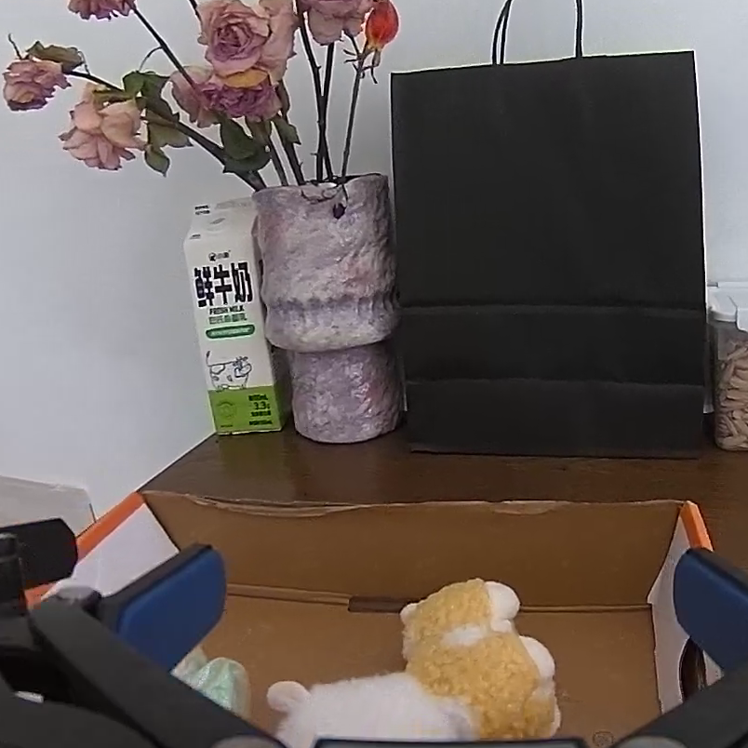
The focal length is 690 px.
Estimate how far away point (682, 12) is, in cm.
53.3
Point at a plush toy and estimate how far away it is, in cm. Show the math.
Position in the image: (462, 612)
Opposite edges: (403, 629), (517, 598)
Size in pixels = √((517 - 403)² + (629 - 598)²) = 118 px
Actual size ≈ 5.4 cm
Depth = focal length · actual size / size in pixels = 690 · 5.4 / 118 = 31.6 cm
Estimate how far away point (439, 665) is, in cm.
26.5
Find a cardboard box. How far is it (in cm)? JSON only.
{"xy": [318, 579], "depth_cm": 39.8}
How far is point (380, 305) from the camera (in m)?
0.607
